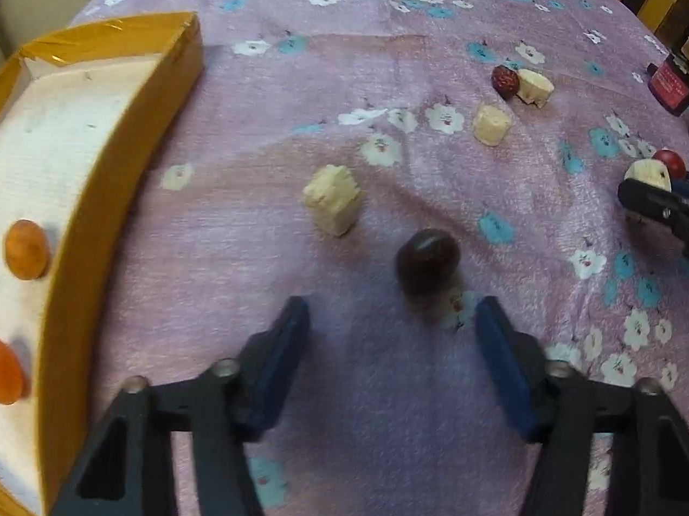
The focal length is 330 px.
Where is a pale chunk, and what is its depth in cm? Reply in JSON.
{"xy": [332, 205], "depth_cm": 12.7}
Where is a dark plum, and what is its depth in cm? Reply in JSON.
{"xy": [427, 259], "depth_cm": 12.3}
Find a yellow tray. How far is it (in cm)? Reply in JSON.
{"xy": [120, 188], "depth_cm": 11.6}
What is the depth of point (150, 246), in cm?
12.4
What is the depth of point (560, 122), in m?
0.200
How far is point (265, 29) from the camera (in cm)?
21.0
